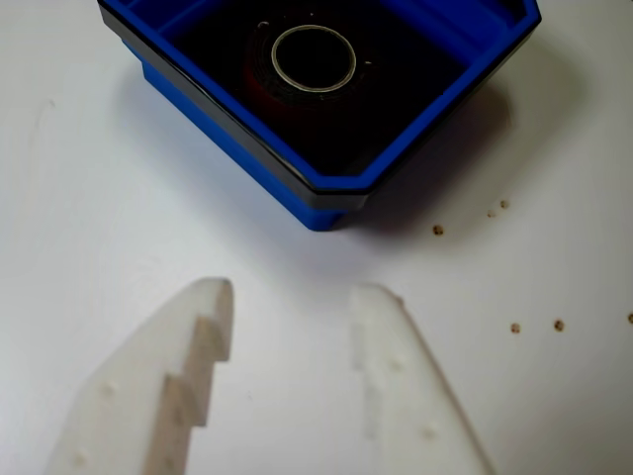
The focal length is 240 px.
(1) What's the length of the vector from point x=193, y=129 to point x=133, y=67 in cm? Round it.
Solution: A straight line from point x=193, y=129 to point x=133, y=67 would be 11 cm long.
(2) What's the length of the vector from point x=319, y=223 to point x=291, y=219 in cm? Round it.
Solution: A straight line from point x=319, y=223 to point x=291, y=219 would be 3 cm long.
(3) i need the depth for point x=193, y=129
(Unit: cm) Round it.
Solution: From where the picture was taken, point x=193, y=129 is about 27 cm away.
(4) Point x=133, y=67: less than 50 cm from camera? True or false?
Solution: true
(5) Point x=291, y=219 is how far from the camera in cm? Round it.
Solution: Along the camera's viewing axis, point x=291, y=219 is 25 cm out.
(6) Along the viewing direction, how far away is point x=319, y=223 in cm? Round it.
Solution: Along the camera's viewing axis, point x=319, y=223 is 24 cm out.
